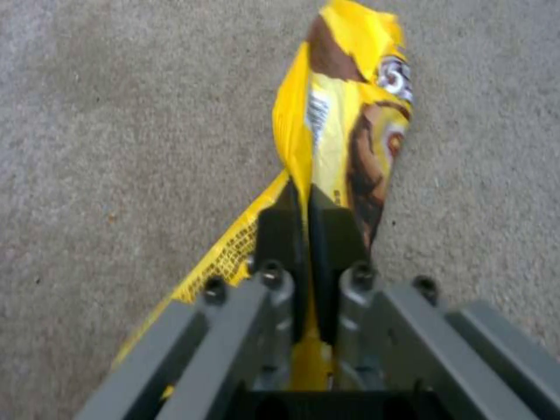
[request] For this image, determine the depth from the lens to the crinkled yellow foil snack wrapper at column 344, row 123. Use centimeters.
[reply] Around 15.0 cm.
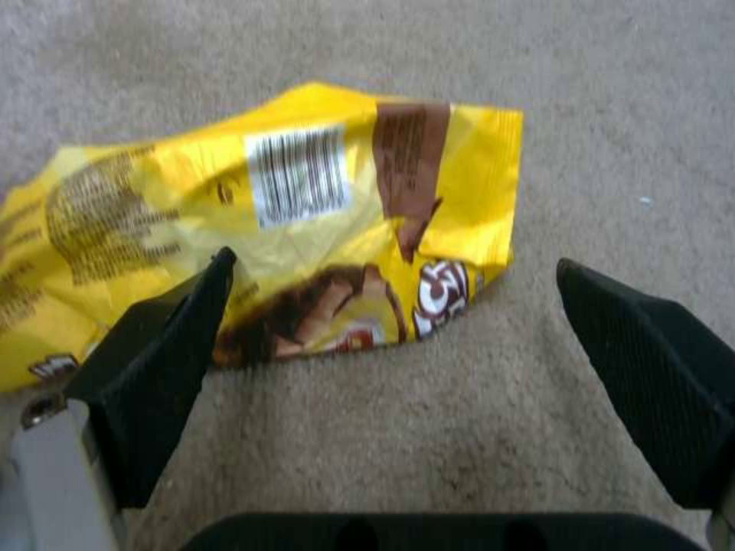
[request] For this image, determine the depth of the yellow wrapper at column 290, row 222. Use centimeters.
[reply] Around 12.7 cm.
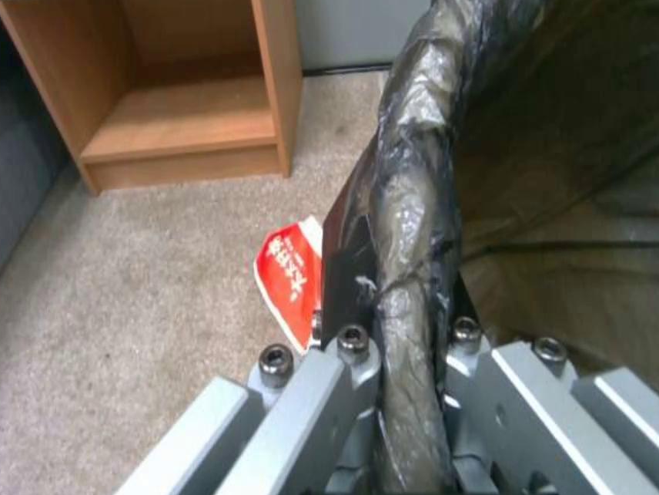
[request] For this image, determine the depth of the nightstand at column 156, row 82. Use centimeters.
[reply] Around 80.8 cm.
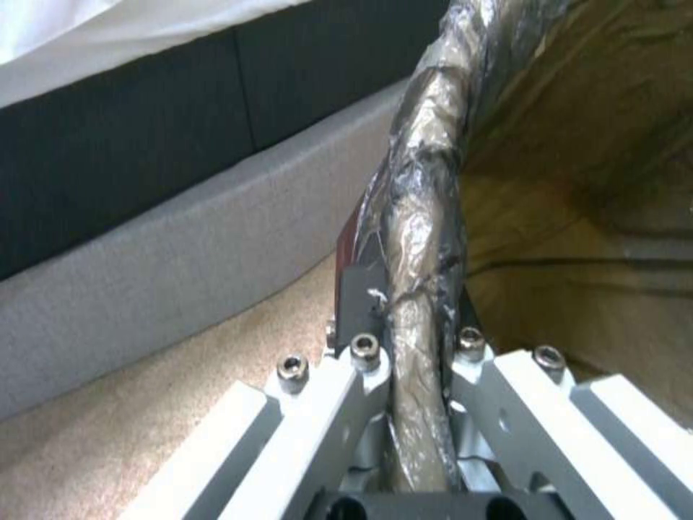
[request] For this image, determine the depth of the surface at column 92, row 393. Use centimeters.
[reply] Around 49.5 cm.
